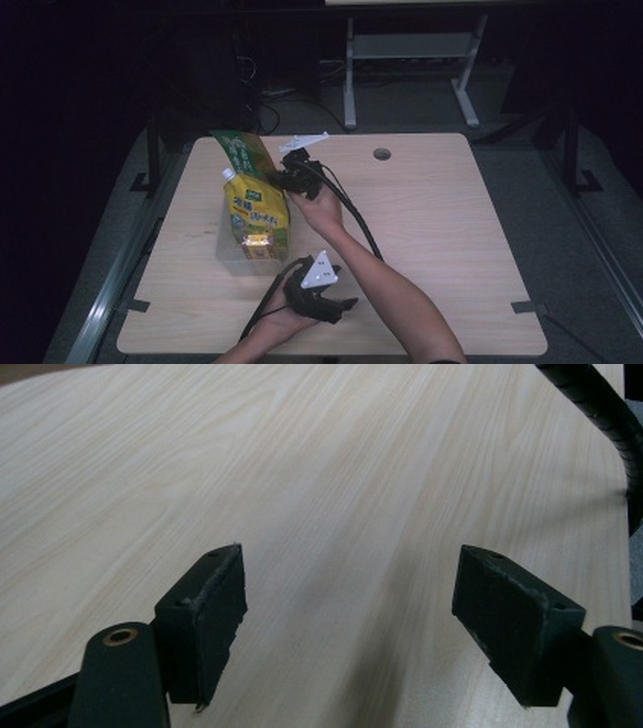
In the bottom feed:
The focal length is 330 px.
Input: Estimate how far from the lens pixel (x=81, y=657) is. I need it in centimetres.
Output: approx. 13.6 cm
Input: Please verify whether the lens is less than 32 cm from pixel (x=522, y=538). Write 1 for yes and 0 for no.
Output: 1
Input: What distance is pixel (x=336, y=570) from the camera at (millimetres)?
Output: approx. 158 mm
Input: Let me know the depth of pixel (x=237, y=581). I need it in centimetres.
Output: approx. 9.2 cm
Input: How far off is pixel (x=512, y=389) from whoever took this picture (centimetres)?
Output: approx. 24.5 cm
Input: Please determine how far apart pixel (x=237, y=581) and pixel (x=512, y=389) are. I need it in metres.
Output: approx. 0.260 m
